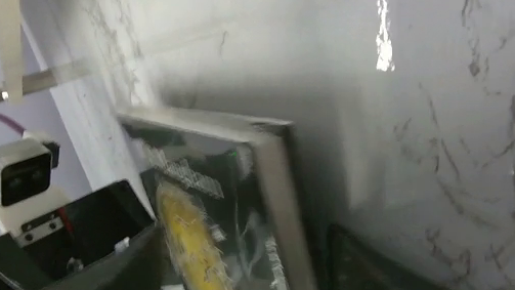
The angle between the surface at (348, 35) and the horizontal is 0°.
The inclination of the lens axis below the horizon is 29°.
